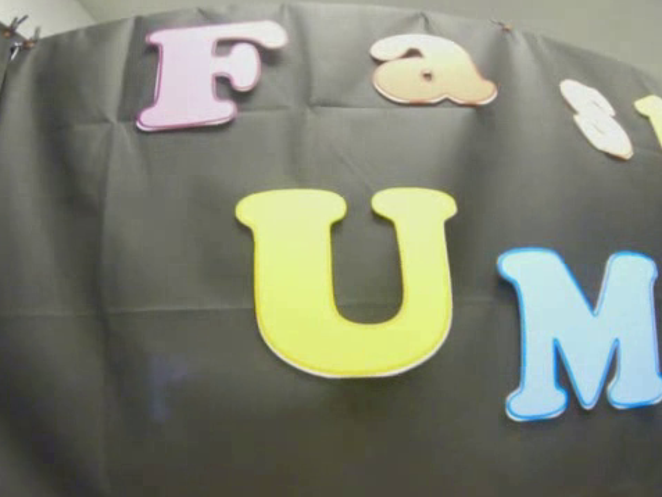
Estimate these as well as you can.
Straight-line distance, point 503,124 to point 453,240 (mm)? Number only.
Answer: 329
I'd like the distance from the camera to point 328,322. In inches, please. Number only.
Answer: 25.3
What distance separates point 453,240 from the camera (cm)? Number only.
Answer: 72.6
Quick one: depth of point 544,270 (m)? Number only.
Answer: 0.720
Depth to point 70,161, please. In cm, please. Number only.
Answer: 73.0
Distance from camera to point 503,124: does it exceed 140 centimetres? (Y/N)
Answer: N
